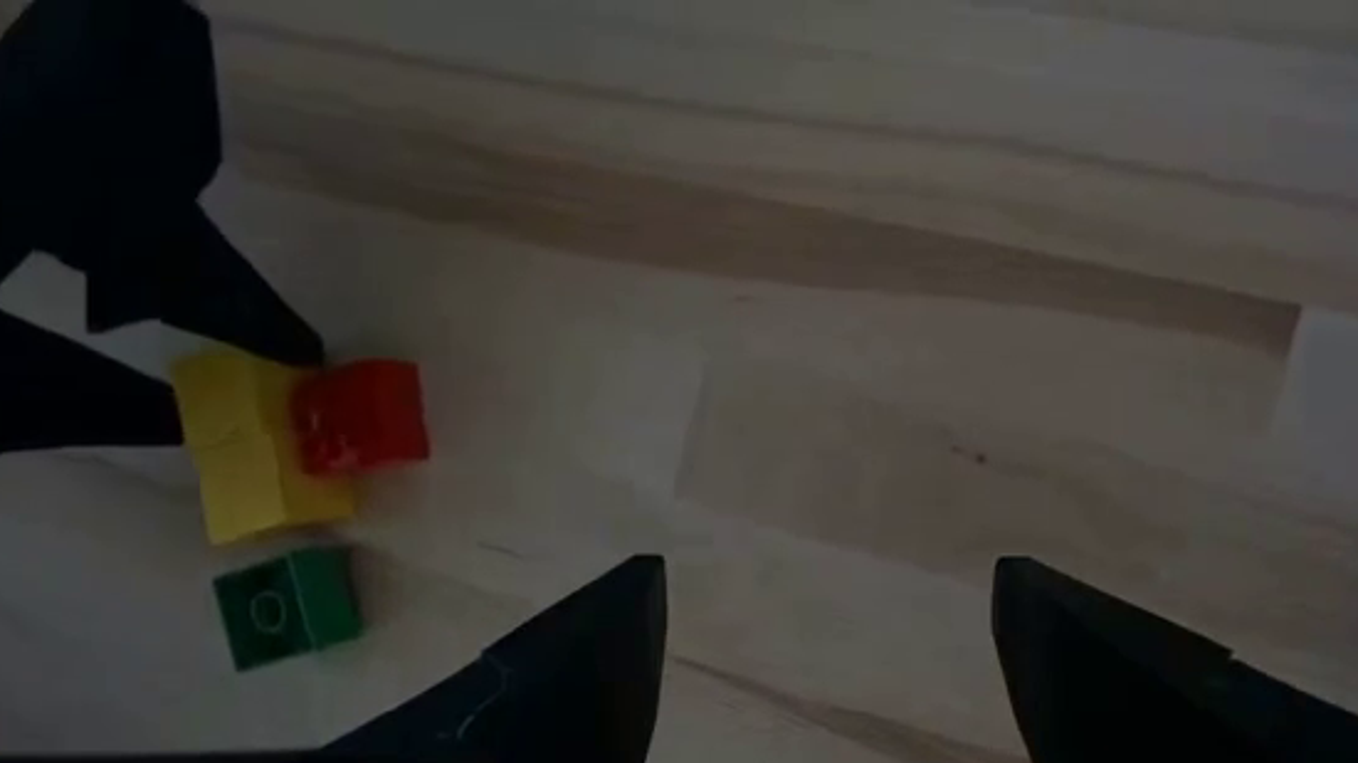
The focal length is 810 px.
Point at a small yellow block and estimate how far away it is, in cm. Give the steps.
Location: (262, 492)
Opposite edges: (244, 354), (284, 528)
Size in the image = sqrt((284 - 244)**2 + (528 - 354)**2) = 179 px
Actual size ~ 5.5 cm
Distance = focal length * actual size / size in the image = 810 * 5.5 / 179 = 24.9 cm
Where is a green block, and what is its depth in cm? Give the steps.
Location: (290, 606)
Opposite edges: (225, 623), (349, 588)
Size in the image = sqrt((349 - 225)**2 + (623 - 588)**2) = 129 px
Actual size ~ 3.9 cm
Distance = focal length * actual size / size in the image = 810 * 3.9 / 129 = 24.5 cm
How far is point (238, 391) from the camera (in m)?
0.24
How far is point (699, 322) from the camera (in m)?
0.24
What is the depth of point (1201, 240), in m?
0.21
